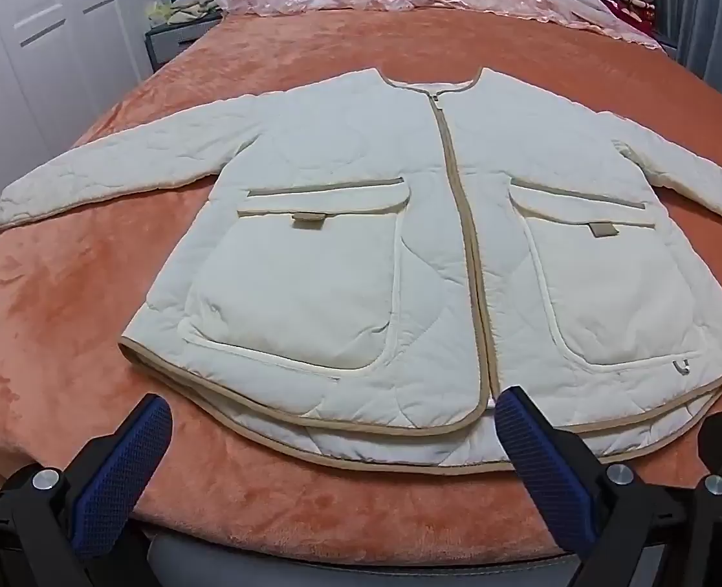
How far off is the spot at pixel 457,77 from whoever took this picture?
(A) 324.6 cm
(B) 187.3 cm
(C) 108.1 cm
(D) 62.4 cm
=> D
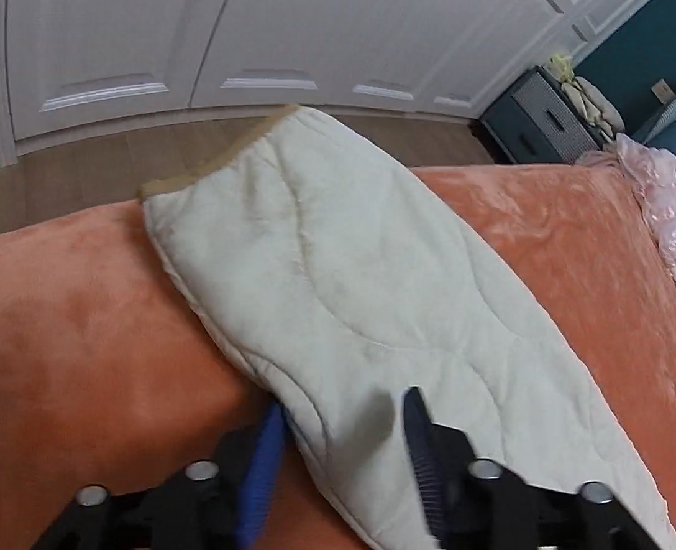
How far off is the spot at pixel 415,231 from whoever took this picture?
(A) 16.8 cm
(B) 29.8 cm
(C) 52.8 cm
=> A
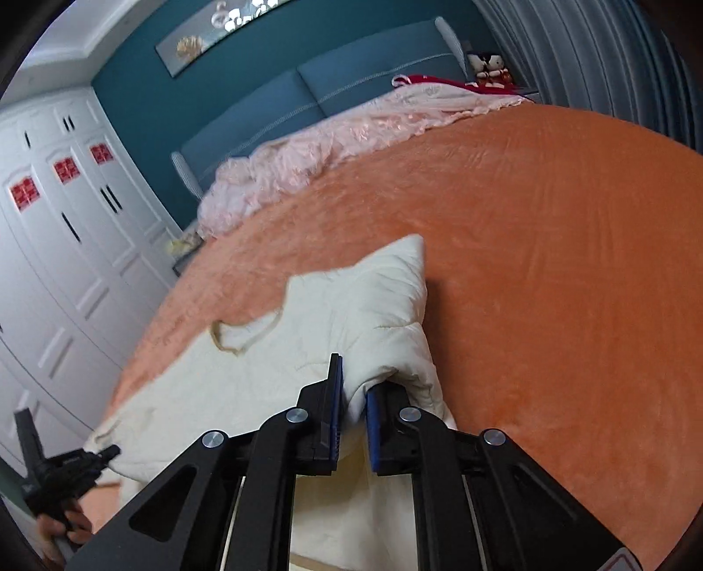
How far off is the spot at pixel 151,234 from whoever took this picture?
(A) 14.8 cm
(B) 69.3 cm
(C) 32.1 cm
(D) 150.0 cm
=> D
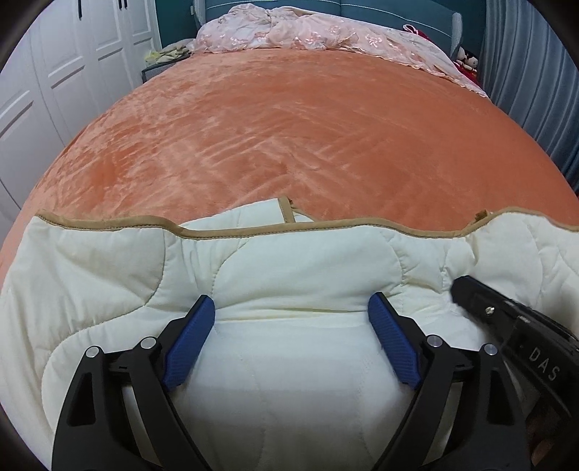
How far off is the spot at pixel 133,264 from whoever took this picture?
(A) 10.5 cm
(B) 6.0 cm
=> A
